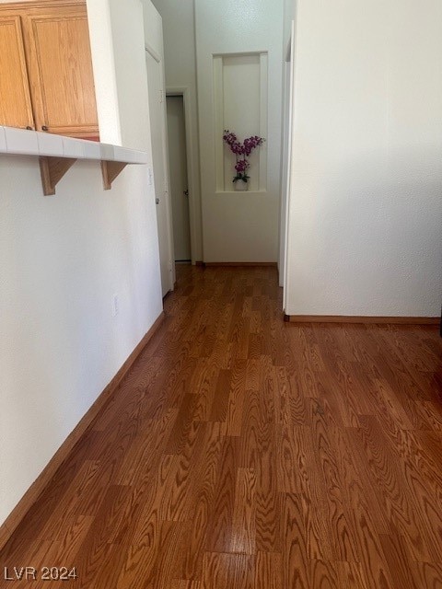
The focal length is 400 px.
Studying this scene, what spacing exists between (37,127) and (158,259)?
1266 millimetres

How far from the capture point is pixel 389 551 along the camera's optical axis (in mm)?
1245

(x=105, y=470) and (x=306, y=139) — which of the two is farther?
(x=306, y=139)

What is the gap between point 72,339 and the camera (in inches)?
70.0

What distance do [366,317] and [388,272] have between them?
0.38 metres

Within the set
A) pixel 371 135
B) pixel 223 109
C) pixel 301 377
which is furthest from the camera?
pixel 223 109

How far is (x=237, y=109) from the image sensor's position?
4699mm

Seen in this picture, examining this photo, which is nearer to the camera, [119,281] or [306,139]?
[119,281]

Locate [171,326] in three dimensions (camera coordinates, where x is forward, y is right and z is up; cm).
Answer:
(315, -39, -25)

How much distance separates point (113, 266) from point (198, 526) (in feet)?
4.66

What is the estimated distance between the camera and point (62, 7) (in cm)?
257

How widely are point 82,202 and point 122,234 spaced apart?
21.5 inches

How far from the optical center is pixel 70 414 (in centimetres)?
176

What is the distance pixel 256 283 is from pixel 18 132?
341cm

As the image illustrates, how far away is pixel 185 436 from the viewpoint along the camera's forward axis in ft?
5.95

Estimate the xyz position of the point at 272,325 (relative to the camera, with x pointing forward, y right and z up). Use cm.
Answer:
(311, 40, -24)

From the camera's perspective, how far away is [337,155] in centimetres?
279

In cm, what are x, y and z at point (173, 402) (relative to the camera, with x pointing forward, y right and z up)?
(209, -25, -56)

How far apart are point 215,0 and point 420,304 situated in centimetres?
380

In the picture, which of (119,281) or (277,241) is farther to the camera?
(277,241)

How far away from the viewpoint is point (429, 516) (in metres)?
1.37

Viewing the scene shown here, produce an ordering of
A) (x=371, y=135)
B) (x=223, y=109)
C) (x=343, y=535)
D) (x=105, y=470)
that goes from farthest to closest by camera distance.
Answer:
(x=223, y=109) > (x=371, y=135) > (x=105, y=470) > (x=343, y=535)

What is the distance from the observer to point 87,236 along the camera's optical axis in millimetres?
1941
